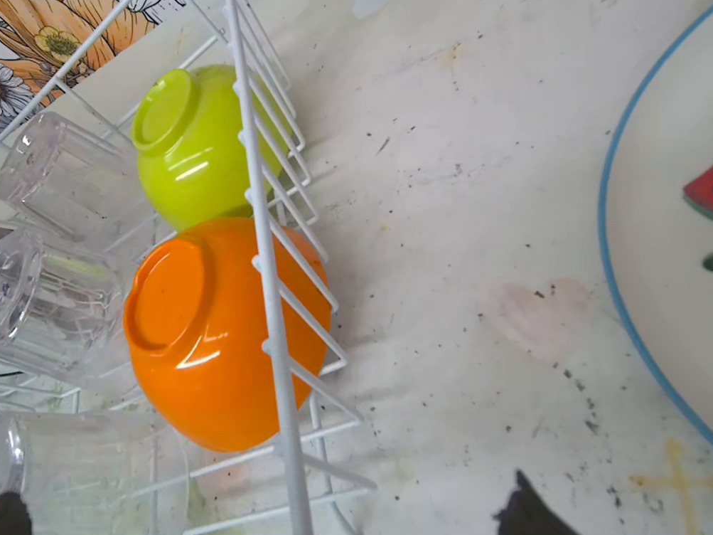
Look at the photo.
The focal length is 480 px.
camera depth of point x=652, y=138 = 8.0 inches
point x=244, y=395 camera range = 8.0 inches
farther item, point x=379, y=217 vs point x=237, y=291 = point x=379, y=217
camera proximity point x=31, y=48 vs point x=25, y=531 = point x=25, y=531
